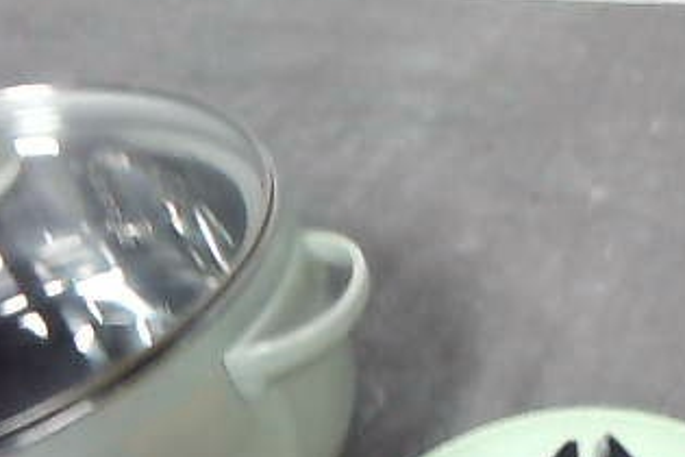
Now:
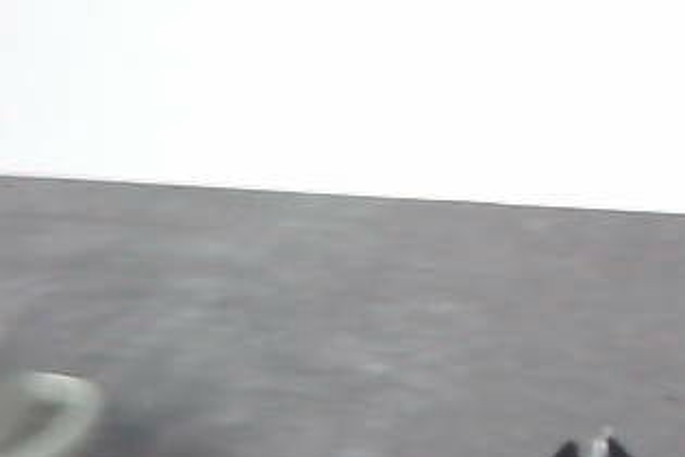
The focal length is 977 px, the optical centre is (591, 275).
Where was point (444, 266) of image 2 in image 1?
[657, 79]
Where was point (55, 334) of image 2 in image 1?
[290, 154]
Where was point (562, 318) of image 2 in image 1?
out of view
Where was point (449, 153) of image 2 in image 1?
out of view
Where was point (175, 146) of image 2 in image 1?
out of view
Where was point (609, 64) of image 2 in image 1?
out of view
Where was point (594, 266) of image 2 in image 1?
out of view
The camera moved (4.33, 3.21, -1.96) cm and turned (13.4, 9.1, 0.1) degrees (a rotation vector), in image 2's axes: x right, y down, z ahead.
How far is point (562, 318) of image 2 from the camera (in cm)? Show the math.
In image 1: out of view, so can't triangulate
Estimated depth ≈ 65.9 cm
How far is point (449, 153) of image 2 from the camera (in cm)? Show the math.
In image 1: out of view, so can't triangulate
Estimated depth ≈ 83.1 cm
